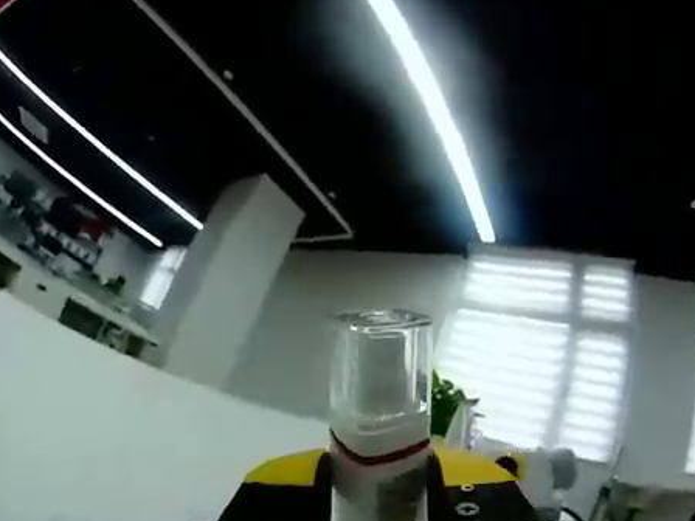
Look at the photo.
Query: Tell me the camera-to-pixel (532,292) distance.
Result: Approx. 8.7 feet
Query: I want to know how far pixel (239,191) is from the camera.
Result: Approx. 10.7 feet
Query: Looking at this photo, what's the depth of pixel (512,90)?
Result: Approx. 5.9 feet
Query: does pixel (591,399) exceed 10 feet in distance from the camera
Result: No
